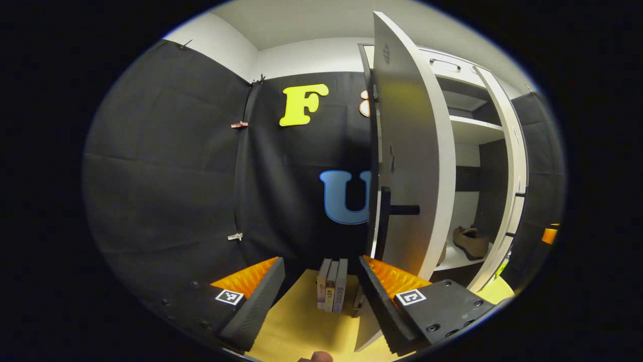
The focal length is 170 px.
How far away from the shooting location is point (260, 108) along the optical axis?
914 mm

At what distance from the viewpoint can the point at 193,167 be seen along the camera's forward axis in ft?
1.84

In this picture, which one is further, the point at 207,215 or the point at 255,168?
the point at 255,168

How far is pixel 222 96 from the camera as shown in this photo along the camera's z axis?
68.6 cm

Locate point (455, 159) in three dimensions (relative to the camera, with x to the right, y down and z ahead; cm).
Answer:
(55.8, -10.5, 49.7)

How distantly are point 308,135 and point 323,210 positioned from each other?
0.49m

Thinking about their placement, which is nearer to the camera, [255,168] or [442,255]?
[442,255]

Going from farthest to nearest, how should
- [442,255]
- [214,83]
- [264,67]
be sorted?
1. [264,67]
2. [214,83]
3. [442,255]

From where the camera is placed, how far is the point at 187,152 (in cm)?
52.1

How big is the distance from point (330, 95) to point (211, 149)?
78.2 cm

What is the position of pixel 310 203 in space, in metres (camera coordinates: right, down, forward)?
(-0.059, 0.144, 0.888)

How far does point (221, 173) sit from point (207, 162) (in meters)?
0.11

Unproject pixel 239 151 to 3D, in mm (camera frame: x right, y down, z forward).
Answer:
(-477, -200, 849)

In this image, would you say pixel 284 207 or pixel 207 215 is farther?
pixel 284 207

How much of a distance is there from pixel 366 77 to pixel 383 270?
0.48 meters

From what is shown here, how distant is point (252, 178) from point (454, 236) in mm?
1058

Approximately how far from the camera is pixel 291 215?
886 millimetres

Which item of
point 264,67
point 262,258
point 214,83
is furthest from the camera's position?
point 264,67

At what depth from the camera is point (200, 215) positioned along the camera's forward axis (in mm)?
580

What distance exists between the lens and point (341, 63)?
0.91 metres

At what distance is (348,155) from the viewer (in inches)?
34.19

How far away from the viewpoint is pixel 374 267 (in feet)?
0.39

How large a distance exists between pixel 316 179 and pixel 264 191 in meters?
0.31
